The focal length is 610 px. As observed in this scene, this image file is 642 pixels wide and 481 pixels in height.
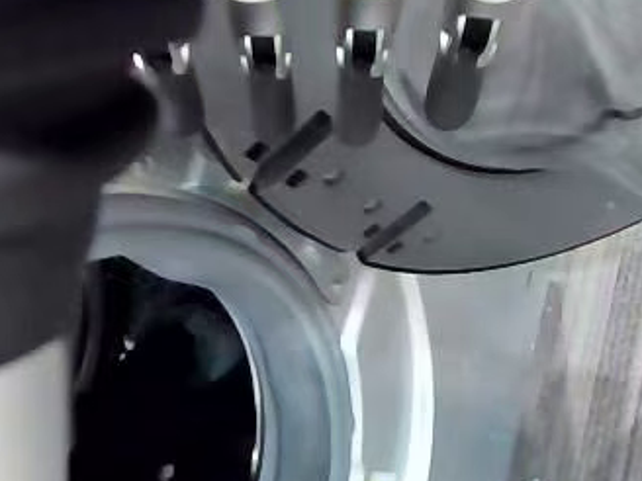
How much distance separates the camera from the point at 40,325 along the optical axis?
0.240 feet

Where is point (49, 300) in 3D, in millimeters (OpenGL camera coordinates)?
(-31, -7, -72)

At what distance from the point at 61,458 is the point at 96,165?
0.046m

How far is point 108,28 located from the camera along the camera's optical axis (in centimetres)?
6.0

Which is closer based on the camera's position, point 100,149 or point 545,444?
point 100,149

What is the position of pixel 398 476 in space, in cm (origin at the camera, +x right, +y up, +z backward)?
(5.3, -16.1, -41.0)

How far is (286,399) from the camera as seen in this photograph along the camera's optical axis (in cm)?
40.8

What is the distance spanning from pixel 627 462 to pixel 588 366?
95mm

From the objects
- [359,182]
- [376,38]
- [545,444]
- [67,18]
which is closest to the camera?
[67,18]

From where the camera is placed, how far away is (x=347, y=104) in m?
0.184

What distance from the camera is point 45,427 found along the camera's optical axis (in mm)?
82

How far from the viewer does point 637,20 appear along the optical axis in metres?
0.223

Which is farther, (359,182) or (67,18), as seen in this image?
(359,182)

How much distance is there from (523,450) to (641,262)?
0.746 feet

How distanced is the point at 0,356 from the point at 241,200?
229mm

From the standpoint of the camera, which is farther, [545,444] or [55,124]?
[545,444]

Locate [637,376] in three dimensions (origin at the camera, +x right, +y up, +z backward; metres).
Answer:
(0.307, -0.132, -0.578)

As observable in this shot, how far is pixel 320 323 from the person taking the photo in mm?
375

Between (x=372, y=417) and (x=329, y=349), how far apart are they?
5.7cm

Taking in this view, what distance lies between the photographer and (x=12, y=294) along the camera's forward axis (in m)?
0.068

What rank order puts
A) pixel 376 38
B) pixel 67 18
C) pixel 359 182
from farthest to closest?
pixel 359 182, pixel 376 38, pixel 67 18

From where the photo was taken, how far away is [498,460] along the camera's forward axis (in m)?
0.621

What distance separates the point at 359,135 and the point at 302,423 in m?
0.268
